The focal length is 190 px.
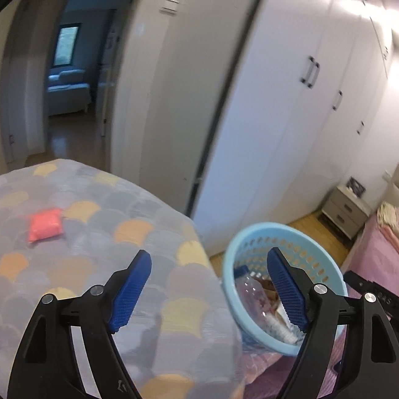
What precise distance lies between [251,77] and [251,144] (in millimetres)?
246

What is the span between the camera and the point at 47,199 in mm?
237

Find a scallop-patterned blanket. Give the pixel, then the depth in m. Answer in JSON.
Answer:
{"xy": [87, 246], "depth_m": 0.208}

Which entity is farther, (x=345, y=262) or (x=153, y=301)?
(x=345, y=262)

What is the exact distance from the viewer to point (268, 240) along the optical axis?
1.215ft

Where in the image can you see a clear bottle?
(249,288)

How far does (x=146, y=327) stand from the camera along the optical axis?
0.156m

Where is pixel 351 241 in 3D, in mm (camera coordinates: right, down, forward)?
(1629, 449, 1519)

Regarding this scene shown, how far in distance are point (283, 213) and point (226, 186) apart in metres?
0.808

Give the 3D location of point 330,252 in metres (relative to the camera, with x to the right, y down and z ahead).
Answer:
(1.219, 0.501, 1.411)

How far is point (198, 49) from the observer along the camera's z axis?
19.79 inches

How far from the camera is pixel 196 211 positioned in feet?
2.265

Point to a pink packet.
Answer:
(44, 224)

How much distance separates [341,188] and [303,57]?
1.662 metres

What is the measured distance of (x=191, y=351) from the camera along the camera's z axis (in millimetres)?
146

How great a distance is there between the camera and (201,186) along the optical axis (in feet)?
2.054

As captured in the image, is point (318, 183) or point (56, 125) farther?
point (56, 125)

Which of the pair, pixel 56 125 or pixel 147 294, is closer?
pixel 147 294

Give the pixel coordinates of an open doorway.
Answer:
(65,77)

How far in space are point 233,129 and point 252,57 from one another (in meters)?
0.226

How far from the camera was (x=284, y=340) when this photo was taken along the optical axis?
25.2 cm
